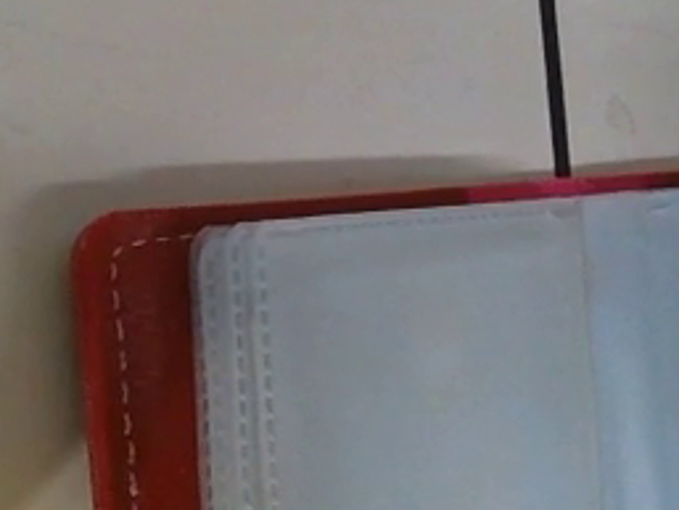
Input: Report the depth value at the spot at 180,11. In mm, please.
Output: 112 mm
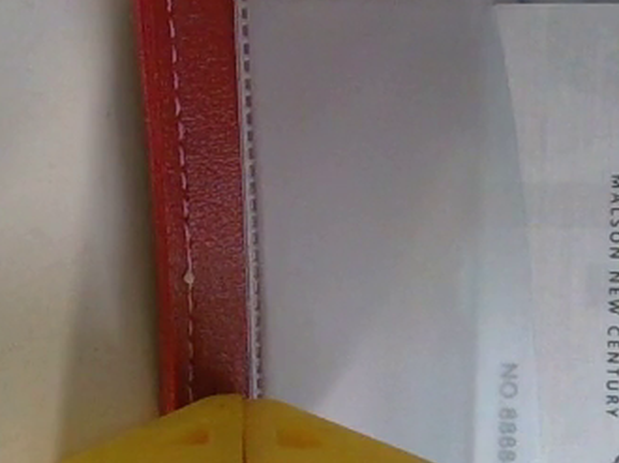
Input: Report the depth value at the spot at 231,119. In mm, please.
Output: 89 mm
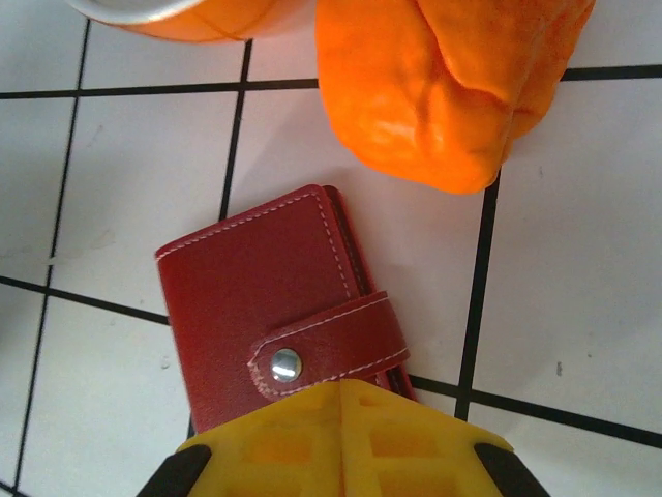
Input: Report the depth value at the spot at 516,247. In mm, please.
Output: 123 mm
